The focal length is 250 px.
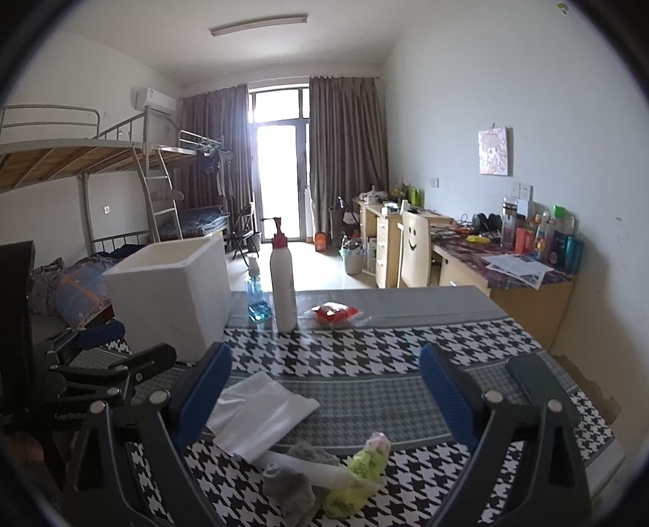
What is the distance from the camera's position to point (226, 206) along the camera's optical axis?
348.1 cm

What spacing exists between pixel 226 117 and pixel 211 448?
4.22 meters

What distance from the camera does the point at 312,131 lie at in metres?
3.29

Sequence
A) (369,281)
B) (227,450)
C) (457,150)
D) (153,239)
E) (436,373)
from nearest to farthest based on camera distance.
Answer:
(436,373) < (227,450) < (457,150) < (153,239) < (369,281)

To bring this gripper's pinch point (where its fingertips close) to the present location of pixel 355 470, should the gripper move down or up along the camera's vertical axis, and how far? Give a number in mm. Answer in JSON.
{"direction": "down", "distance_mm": 121}

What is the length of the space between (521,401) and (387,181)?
3759mm

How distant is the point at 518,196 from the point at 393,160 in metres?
2.52

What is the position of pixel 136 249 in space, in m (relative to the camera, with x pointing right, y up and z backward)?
(-1.532, 0.217, -1.580)

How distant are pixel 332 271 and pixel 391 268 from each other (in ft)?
3.19

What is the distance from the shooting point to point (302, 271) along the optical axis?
2.81 meters

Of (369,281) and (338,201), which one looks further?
(338,201)

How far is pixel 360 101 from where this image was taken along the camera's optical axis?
312.4 centimetres

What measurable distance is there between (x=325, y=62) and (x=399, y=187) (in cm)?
249.1

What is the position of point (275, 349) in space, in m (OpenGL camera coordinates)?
(-0.080, -0.117, -0.381)

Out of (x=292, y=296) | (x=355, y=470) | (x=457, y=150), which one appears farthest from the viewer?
(x=457, y=150)

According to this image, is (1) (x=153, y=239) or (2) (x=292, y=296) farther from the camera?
(1) (x=153, y=239)

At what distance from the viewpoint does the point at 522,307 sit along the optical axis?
0.61 meters

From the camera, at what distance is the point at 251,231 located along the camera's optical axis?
3.12 metres

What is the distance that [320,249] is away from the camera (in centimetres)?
348.9

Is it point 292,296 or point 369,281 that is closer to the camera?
point 292,296

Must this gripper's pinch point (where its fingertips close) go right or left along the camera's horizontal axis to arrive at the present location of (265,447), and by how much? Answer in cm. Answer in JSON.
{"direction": "left", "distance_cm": 5.9}

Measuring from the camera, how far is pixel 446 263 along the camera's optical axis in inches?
36.47

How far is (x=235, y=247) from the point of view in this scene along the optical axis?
3435 mm

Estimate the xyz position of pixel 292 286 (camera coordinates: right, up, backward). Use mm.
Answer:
(-54, -17, -409)

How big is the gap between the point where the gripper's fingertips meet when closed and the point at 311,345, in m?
0.27

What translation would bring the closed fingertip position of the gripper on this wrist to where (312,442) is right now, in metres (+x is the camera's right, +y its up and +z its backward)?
(-0.014, -0.142, -0.094)

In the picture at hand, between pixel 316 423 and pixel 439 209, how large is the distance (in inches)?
85.41
